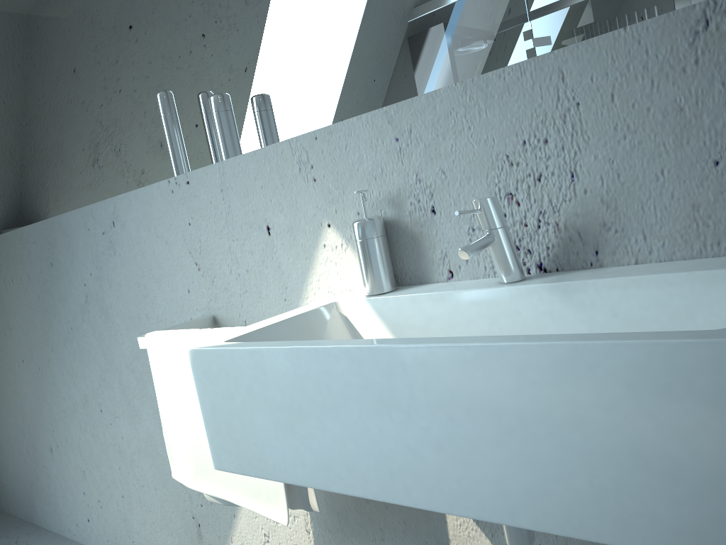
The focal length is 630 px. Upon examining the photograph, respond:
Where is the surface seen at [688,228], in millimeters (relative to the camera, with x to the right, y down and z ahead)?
(451, -61, 871)

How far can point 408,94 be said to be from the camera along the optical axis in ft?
4.10

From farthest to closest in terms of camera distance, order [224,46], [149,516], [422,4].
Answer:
[149,516]
[224,46]
[422,4]

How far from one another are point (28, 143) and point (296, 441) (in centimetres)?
196

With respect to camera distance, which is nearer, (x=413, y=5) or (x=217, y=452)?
(x=217, y=452)

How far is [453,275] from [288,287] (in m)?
0.43

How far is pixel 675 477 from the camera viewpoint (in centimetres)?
55

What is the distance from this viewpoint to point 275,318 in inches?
44.5

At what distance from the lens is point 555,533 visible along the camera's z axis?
64 cm

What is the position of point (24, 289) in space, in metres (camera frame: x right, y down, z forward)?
(-1.24, 0.06, 2.30)

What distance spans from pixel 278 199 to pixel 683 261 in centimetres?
81

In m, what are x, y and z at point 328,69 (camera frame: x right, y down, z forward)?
(-0.07, -0.44, 1.36)

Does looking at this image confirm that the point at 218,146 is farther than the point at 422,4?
Yes

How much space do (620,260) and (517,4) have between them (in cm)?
48

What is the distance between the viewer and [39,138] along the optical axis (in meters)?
2.24

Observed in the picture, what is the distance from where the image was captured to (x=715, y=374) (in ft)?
1.69

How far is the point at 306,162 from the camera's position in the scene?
4.25ft

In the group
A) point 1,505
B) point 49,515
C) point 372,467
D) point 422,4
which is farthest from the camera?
point 1,505

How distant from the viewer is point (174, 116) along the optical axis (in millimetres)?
1627

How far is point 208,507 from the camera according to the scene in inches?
71.2

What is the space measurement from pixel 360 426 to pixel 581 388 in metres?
0.30

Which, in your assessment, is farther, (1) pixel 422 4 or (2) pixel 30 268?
(2) pixel 30 268

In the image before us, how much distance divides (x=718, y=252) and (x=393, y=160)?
55cm
